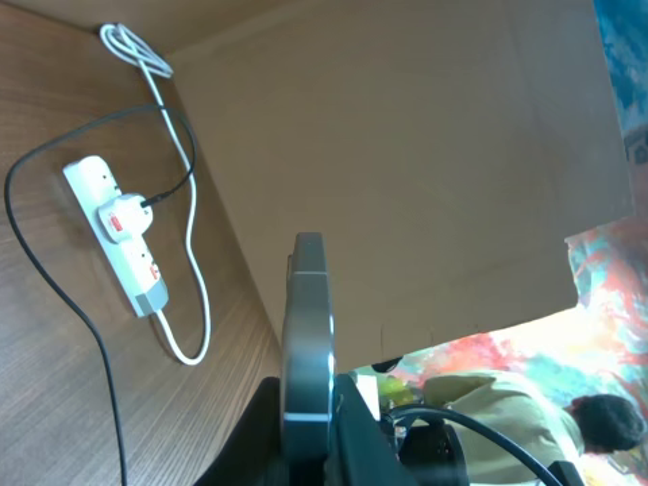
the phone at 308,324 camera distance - 8 cm
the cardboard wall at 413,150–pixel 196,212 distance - 43 cm
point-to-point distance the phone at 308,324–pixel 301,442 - 2 cm
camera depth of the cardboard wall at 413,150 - 86 cm
